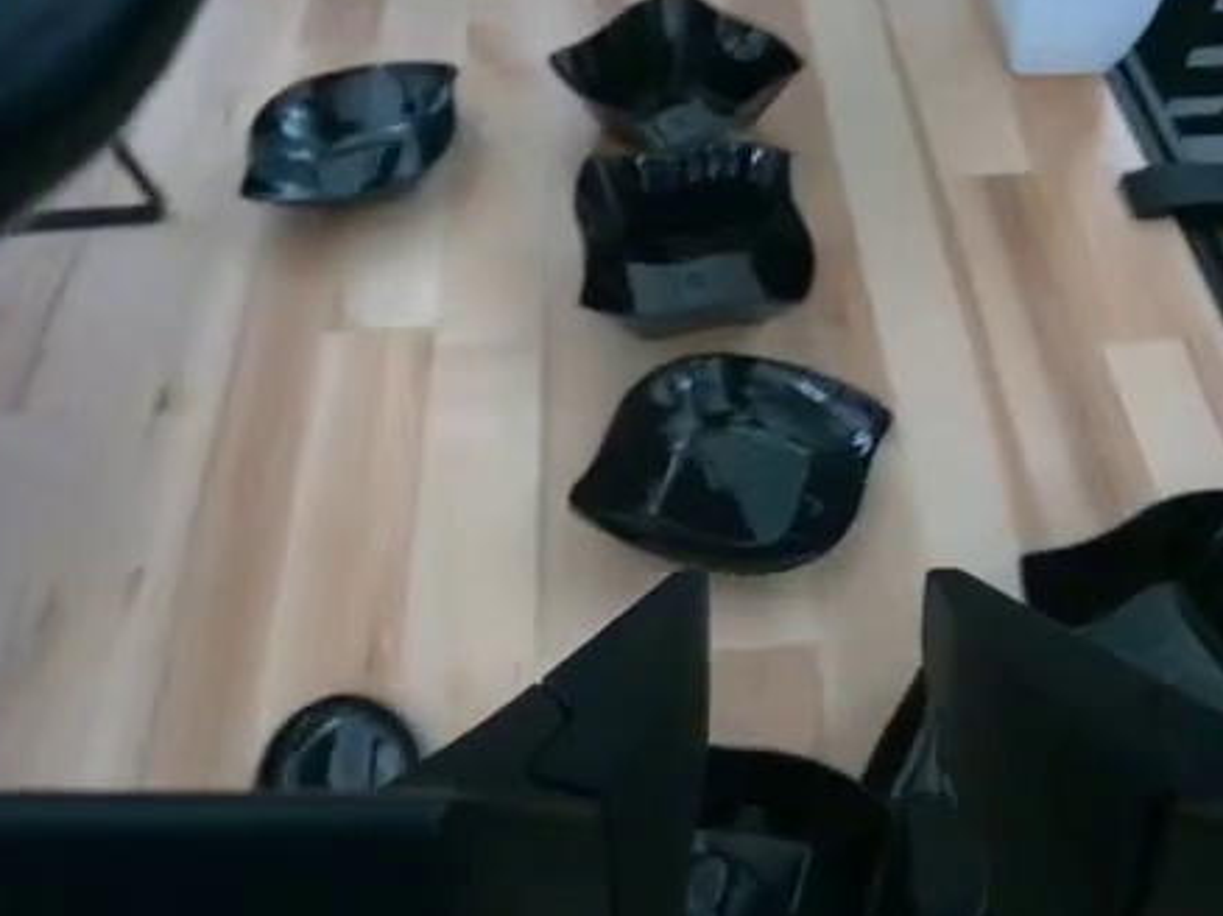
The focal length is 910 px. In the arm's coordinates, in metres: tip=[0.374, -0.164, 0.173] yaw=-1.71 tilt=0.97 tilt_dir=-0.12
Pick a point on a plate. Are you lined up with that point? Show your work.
Plate: pixel (763, 883)
Spot straight below the gripper: (799, 889)
Gap right in the picture ≈ -0.010 m
Gap up in the picture ≈ 0.001 m
Picture right, in the arm's axes = (cos(yaw), sin(yaw)) = (cos(-1.71), sin(-1.71)) = (-0.139, -0.990)
Picture up, in the arm's axes = (-sin(yaw), cos(yaw)) = (0.990, -0.139)
Move = gap right × picture right + gap up × picture up = -0.010 × (-0.139, -0.990) + 0.001 × (0.990, -0.139) = (0.002, 0.010) m
Goal = tip + move = (0.374, -0.164) + (0.002, 0.010) = (0.376, -0.154) m
Distance to move = √(0.002² + 0.010²) = 0.010 m
Lined up (within 0.02 m)? 0.010 < 0.02, so yes
